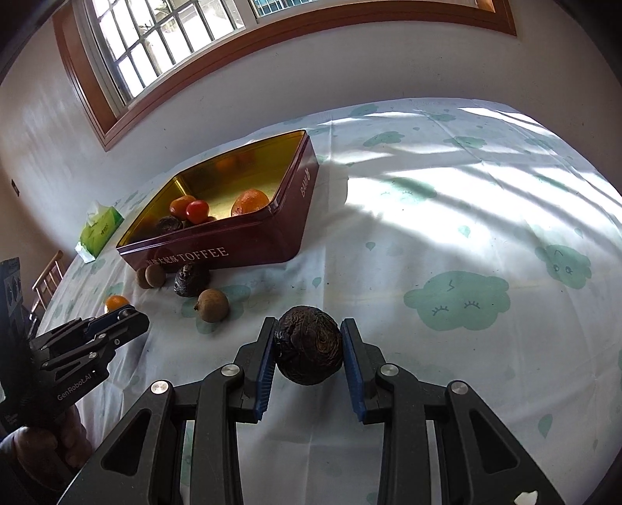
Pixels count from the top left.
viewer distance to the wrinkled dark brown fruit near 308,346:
0.098 m
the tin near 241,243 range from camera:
0.182 m
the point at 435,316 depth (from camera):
0.124 m
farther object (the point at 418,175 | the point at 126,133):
the point at 126,133
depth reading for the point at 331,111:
0.449 m
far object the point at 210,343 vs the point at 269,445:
the point at 210,343
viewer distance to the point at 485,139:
0.238 m
